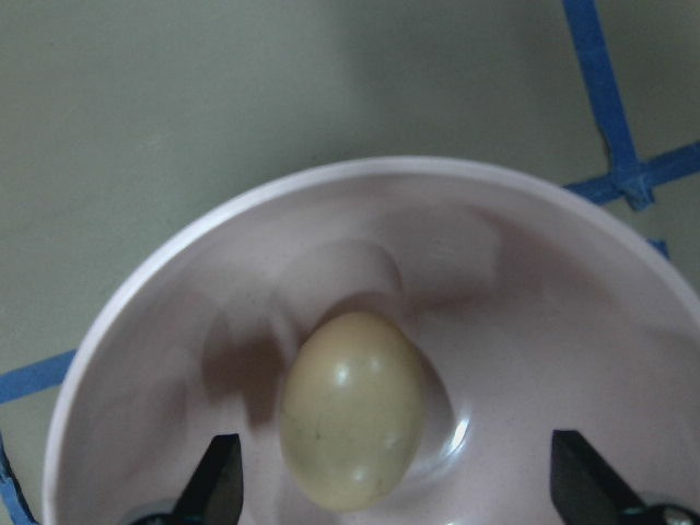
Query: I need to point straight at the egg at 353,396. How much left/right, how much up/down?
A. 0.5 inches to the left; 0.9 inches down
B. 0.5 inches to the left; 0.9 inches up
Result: B.
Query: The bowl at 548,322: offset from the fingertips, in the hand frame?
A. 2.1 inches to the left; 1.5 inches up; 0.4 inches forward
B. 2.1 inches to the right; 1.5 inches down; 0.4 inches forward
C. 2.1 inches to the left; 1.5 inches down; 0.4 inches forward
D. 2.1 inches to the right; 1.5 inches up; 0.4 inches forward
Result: D.
